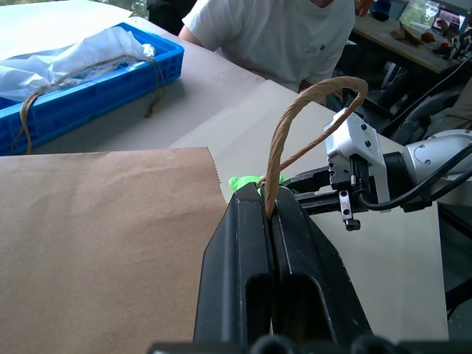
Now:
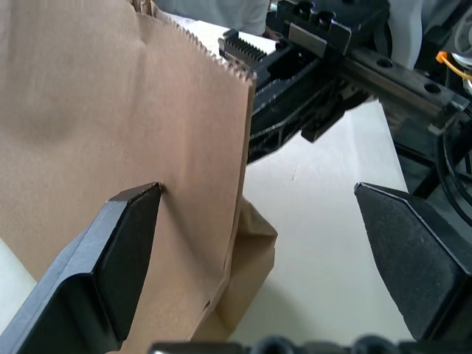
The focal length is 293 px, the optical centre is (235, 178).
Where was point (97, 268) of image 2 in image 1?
on the gripper
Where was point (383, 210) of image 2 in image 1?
on the gripper
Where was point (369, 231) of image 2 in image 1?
on the gripper
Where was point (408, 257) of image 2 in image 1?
on the gripper
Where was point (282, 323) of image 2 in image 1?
out of view
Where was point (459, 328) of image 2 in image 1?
on the gripper
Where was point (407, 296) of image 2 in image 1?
on the gripper
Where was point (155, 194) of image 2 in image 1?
on the gripper
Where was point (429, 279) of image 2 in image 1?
on the gripper
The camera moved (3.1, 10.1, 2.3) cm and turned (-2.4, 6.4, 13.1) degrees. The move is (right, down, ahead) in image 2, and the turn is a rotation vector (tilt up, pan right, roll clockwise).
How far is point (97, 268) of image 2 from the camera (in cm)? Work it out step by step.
Same point in image 1: it moves with the camera, so can't triangulate
Depth by eye ≈ 6.0 cm
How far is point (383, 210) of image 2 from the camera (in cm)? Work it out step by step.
Same point in image 1: it moves with the camera, so can't triangulate
Depth by eye ≈ 8.7 cm
